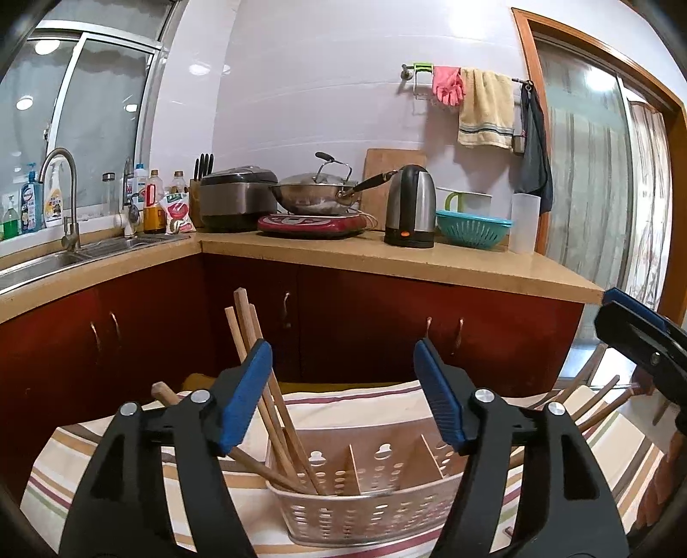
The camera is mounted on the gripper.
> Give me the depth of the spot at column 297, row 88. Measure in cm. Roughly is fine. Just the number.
106
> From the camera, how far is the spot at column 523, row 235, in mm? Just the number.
752
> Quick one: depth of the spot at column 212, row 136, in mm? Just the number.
1274
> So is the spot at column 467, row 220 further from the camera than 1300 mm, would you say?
No.
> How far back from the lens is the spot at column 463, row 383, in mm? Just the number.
78
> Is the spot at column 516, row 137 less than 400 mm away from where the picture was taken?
No.
